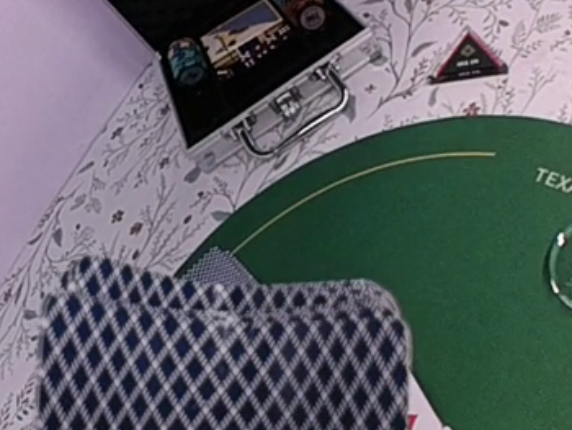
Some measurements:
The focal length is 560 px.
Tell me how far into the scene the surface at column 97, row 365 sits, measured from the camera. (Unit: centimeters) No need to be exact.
7
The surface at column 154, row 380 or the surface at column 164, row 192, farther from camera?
surface at column 164, row 192
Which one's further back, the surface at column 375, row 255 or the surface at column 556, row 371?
surface at column 375, row 255
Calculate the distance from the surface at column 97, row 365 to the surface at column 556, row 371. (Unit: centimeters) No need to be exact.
28
